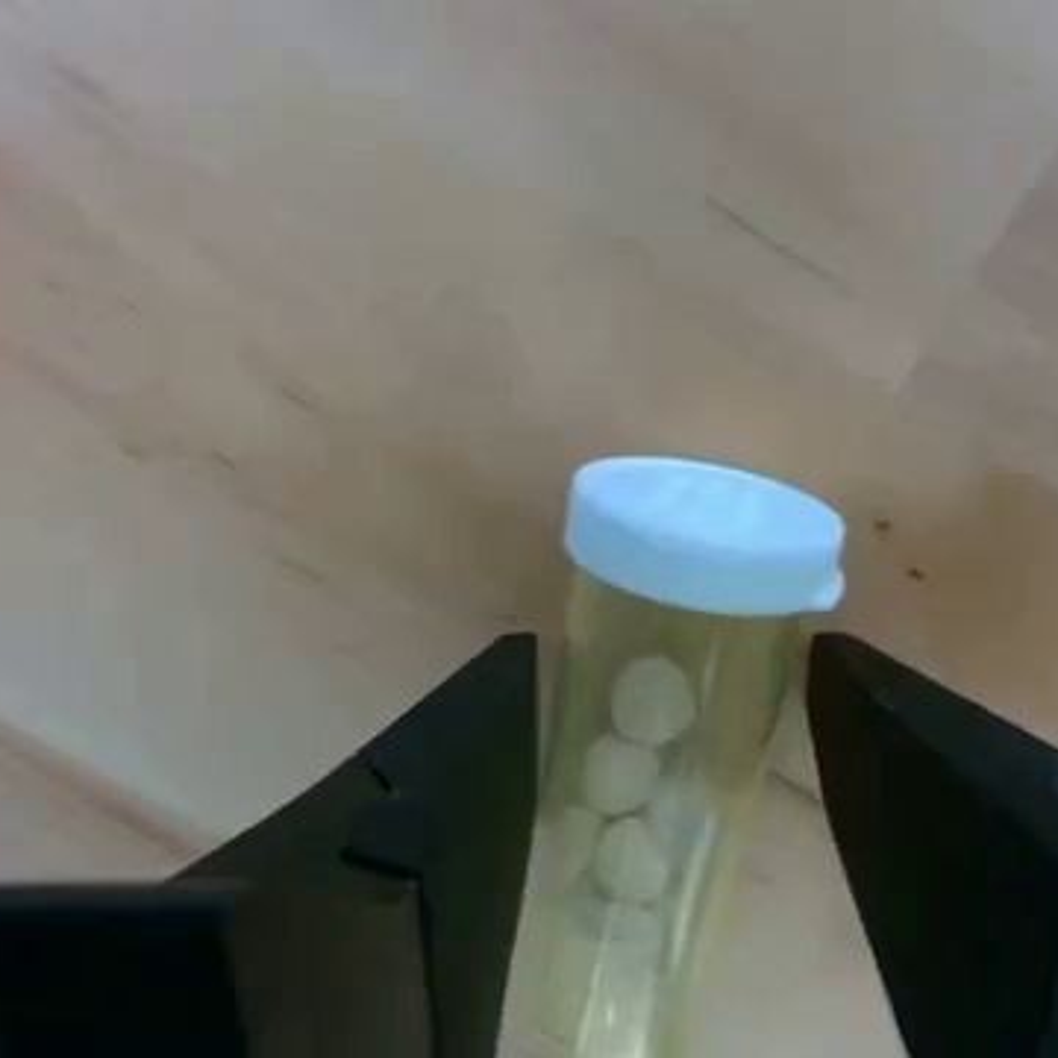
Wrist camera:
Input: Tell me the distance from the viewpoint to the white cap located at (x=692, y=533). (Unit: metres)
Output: 0.093 metres
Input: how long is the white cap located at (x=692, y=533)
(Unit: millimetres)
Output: 29 millimetres
